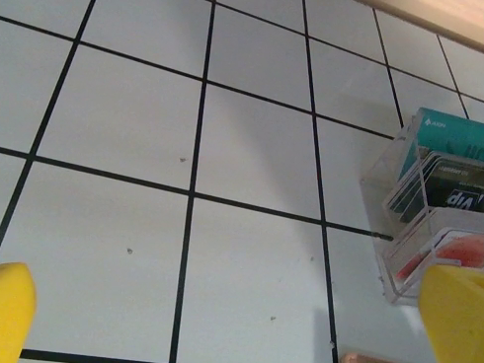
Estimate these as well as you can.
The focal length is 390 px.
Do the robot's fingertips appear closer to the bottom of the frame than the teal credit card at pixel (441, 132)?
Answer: Yes.
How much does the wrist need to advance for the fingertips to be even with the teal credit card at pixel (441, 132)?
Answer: About 18.5 cm.
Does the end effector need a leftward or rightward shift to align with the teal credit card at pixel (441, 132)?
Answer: Right.
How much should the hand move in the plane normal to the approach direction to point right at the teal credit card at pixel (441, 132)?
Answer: Right: 15.6 cm / down: 4.5 cm.
